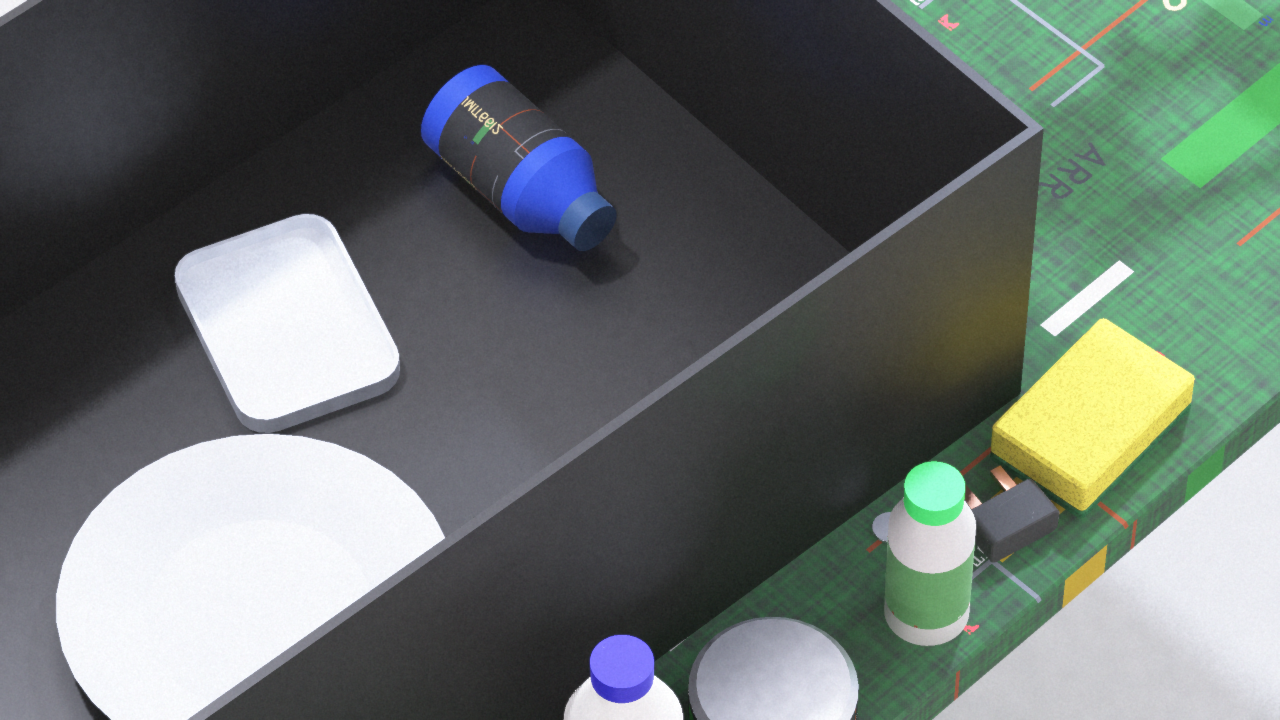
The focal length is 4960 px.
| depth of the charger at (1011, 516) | 8.4 ft |
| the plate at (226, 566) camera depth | 8.4 ft |
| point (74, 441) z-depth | 8.6 ft |
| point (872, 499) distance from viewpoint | 8.5 ft |
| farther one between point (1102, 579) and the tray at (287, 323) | Point (1102, 579) |
